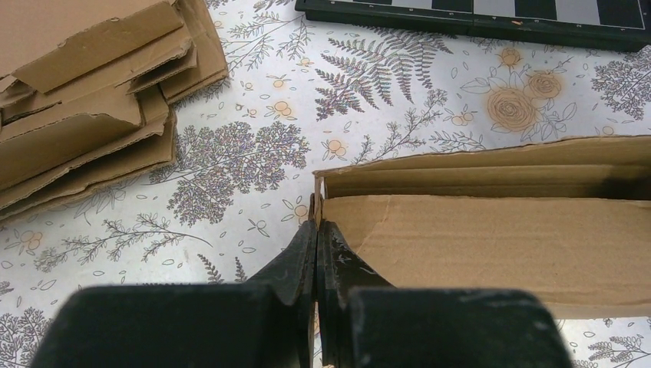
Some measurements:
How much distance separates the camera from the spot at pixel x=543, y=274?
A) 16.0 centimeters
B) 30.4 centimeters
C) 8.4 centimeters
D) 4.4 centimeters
A) 16.0 centimeters
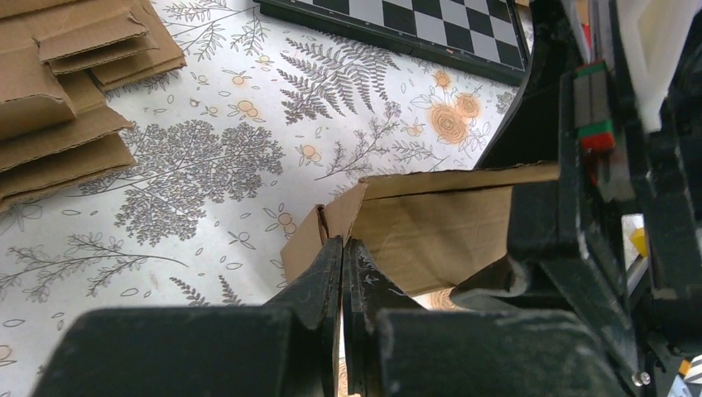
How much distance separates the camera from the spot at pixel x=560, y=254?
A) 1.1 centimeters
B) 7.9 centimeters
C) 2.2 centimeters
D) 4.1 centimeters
B) 7.9 centimeters
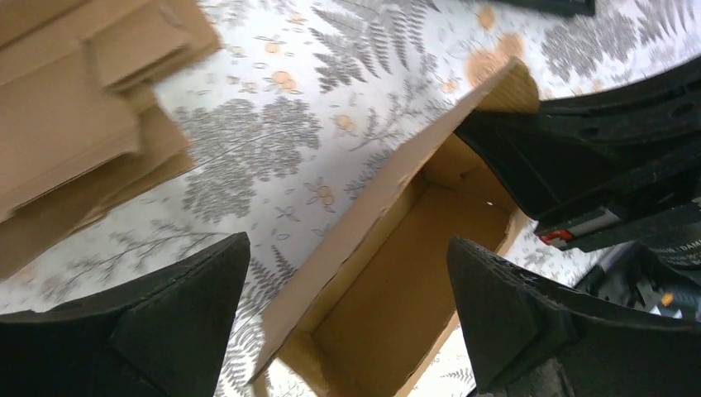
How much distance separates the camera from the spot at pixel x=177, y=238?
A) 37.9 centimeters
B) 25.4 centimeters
B) 25.4 centimeters
